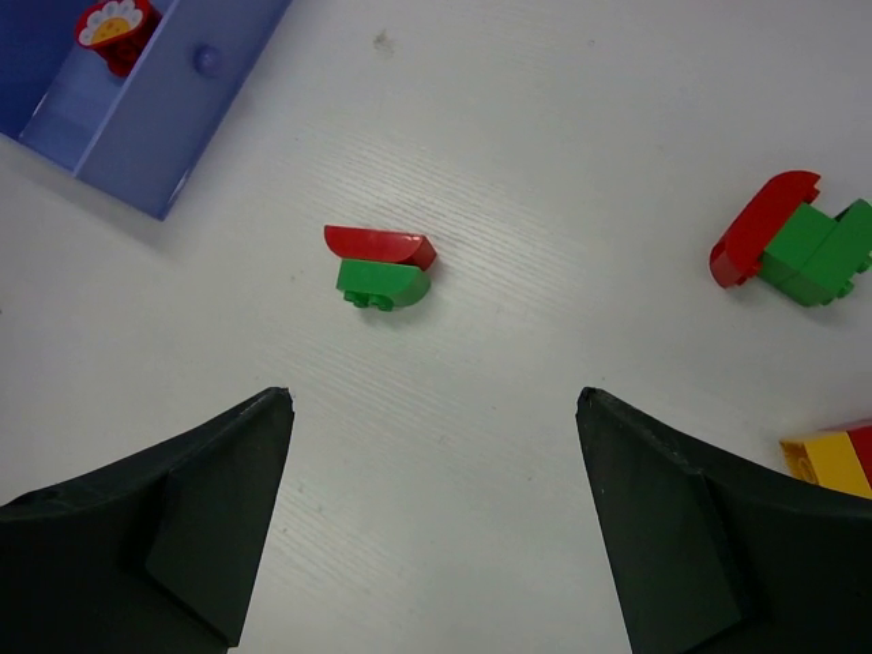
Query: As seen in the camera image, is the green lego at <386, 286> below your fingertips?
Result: no
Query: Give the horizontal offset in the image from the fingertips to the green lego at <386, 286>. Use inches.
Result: left: 1.0 in
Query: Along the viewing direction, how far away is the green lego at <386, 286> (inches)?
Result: 12.0 in
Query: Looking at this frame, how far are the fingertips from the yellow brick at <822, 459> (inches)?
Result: 8.0 in
